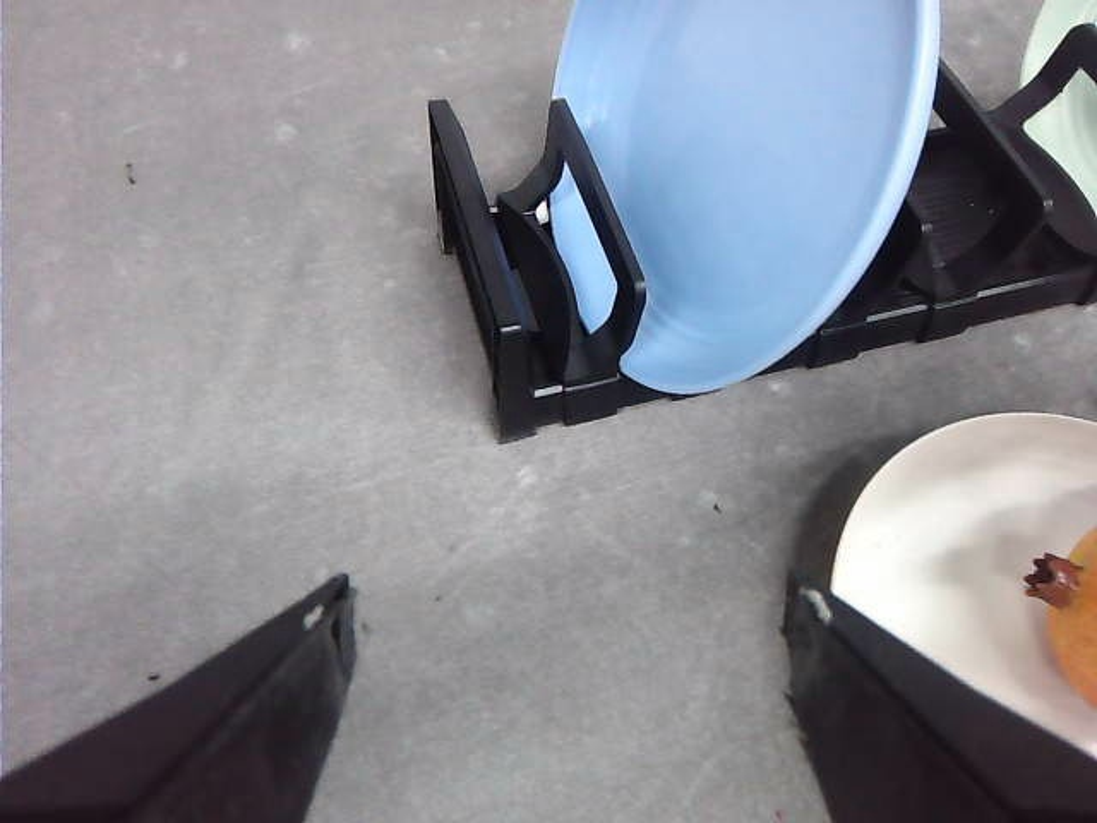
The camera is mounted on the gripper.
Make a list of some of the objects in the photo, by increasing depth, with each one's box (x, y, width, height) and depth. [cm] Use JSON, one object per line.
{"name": "light blue plate", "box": [550, 0, 389, 394], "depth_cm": 29.7}
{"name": "white plate", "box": [831, 413, 266, 345], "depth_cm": 32.0}
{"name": "black dish rack", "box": [429, 26, 668, 415], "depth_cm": 34.9}

